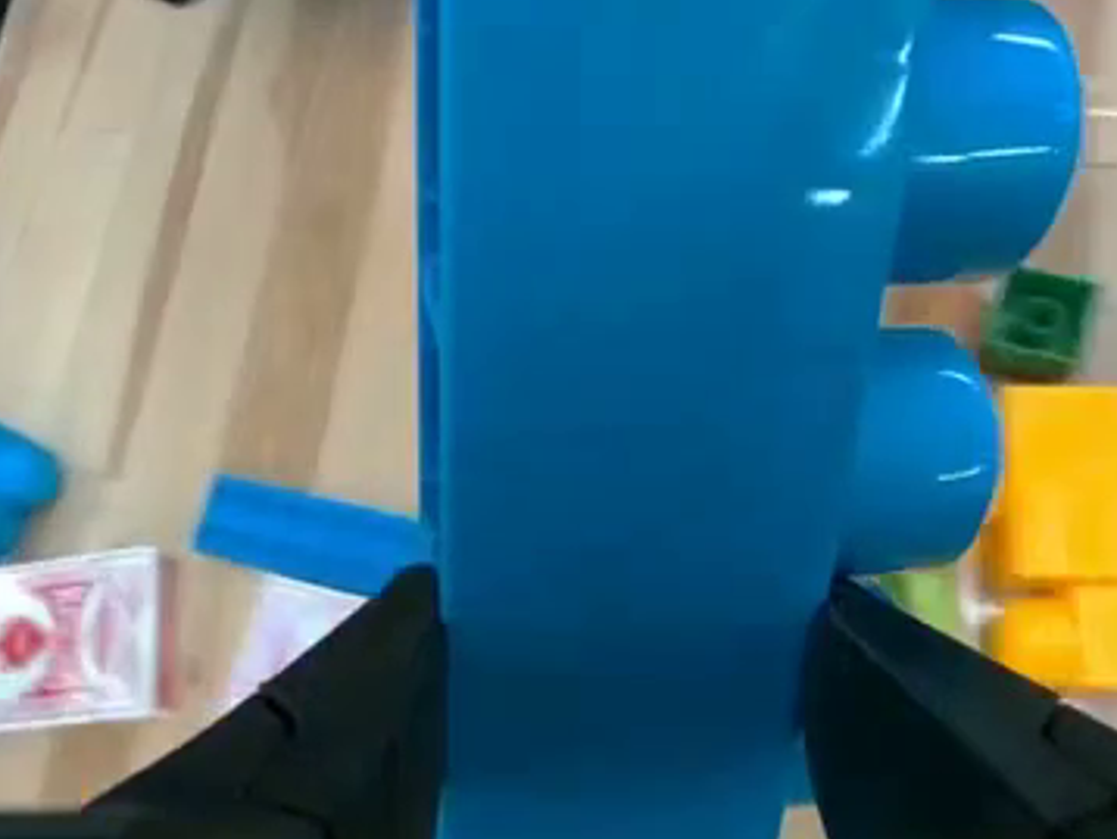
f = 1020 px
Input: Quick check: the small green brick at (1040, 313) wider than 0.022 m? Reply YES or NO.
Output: YES
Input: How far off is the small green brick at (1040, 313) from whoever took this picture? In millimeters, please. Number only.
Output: 350
